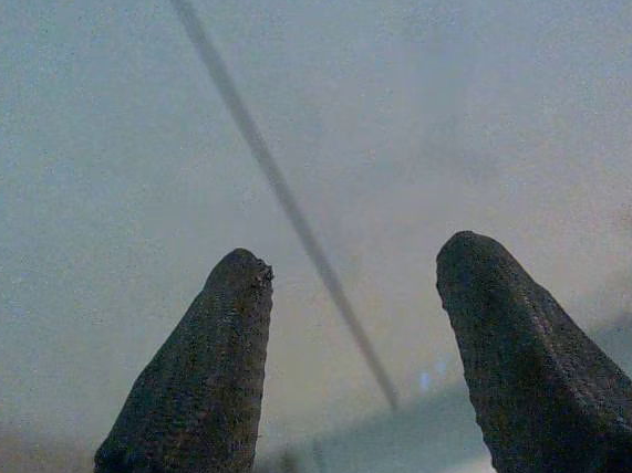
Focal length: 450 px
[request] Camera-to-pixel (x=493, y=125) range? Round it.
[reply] 27 cm
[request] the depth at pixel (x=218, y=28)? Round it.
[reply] 20 cm
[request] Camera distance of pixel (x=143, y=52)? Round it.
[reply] 20 cm
